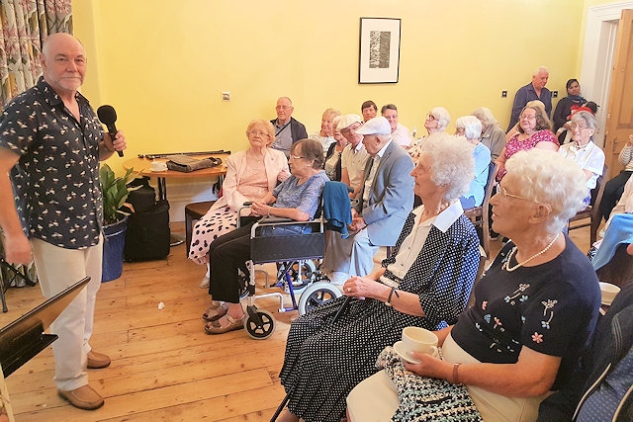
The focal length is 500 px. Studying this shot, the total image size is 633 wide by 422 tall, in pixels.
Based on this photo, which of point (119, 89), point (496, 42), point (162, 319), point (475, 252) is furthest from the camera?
point (496, 42)

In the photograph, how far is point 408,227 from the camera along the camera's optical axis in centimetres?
204

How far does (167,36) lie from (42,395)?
3690 mm

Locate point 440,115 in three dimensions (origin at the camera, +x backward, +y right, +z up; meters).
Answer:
(-4.85, 1.20, 0.93)

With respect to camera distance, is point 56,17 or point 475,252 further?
point 56,17

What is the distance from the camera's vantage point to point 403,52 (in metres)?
5.91

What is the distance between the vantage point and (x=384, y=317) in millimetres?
1879

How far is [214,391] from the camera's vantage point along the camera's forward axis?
243 cm

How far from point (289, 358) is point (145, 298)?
73.1 inches

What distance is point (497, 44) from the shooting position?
6.31 metres

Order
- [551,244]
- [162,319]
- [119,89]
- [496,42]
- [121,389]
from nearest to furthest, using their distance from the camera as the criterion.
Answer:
[551,244] → [121,389] → [162,319] → [119,89] → [496,42]

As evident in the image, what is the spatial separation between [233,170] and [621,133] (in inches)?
189

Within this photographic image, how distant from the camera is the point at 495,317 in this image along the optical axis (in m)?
1.41

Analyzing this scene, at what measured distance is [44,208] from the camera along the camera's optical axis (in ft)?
6.72

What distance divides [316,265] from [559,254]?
7.94 feet

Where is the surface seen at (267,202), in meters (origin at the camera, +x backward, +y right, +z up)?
(-3.36, -0.33, 0.06)

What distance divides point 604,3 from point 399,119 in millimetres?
2973

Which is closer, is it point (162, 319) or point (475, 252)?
point (475, 252)

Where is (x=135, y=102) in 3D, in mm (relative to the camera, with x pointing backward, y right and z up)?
(-5004, -1800, 1085)

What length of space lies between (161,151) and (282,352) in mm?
3121

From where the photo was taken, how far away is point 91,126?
2.22 metres

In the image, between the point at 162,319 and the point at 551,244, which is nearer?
the point at 551,244

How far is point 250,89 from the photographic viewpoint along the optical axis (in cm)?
537
